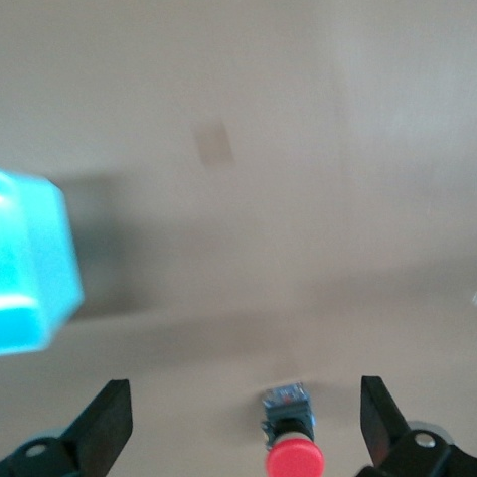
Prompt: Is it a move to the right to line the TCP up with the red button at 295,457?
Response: yes

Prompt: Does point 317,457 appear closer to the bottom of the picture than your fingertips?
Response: yes

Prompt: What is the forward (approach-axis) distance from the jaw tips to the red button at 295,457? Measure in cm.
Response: 8.8 centimeters

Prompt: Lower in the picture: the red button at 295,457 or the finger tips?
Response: the red button at 295,457

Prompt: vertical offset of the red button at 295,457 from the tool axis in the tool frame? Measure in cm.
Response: down: 9.2 centimeters

